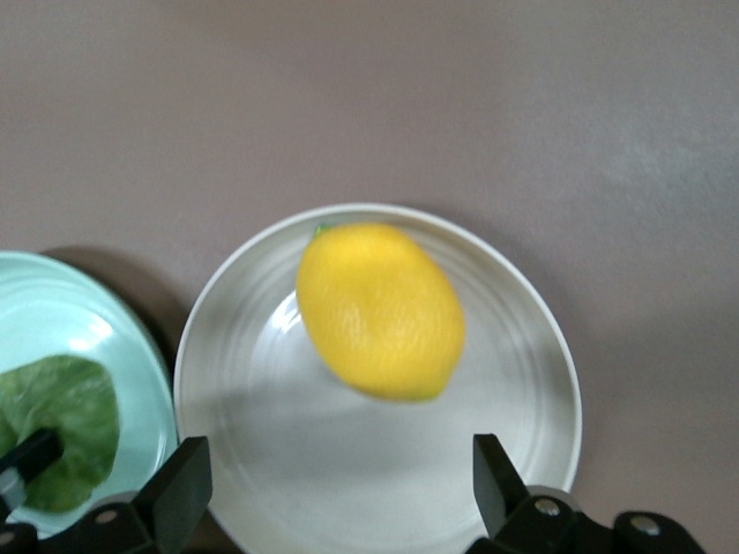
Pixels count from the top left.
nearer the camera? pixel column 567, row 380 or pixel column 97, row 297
Pixel column 567, row 380.
